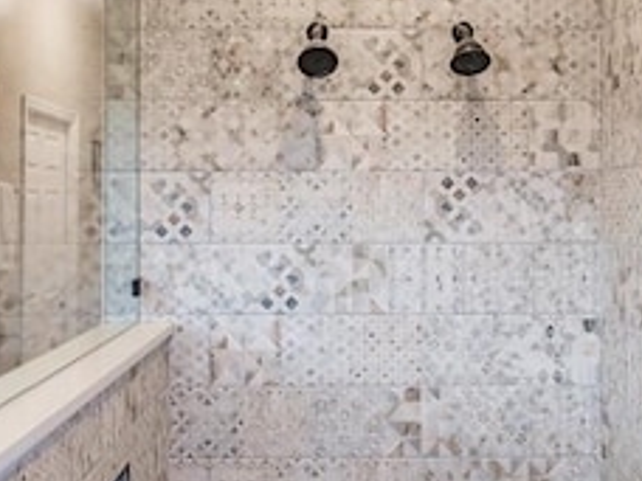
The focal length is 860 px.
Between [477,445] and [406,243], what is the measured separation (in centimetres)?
63

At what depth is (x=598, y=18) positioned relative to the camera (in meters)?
2.44

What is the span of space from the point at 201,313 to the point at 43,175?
0.68 meters

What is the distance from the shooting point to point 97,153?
2362 millimetres

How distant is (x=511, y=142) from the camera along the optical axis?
2.47 m

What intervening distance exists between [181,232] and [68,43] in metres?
0.63

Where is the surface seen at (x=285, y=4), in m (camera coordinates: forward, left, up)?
(2.50, 0.10, 0.69)

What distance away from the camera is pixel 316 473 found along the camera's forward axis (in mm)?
2507

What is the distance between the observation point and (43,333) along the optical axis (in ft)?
6.44

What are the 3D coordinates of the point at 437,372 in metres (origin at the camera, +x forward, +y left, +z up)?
(2.49, -0.35, -0.39)

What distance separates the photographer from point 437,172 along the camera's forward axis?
2.48 m

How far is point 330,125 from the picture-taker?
249cm

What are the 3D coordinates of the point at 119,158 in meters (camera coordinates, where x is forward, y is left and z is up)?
(2.49, 0.57, 0.23)

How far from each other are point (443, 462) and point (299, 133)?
3.44ft

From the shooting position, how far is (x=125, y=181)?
2.51m

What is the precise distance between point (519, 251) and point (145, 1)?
4.33 feet

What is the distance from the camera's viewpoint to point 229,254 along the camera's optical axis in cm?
253

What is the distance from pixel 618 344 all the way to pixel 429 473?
66cm
